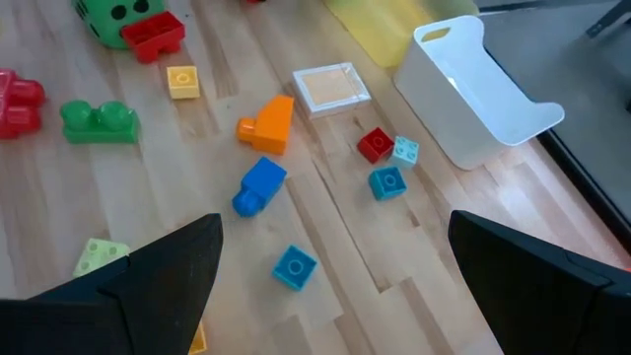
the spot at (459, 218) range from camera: 10.3 centimeters
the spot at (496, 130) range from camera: 47.9 centimeters
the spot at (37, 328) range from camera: 4.3 centimeters
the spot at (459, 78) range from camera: 50.8 centimeters
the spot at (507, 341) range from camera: 8.2 centimeters
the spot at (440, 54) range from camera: 49.3 centimeters
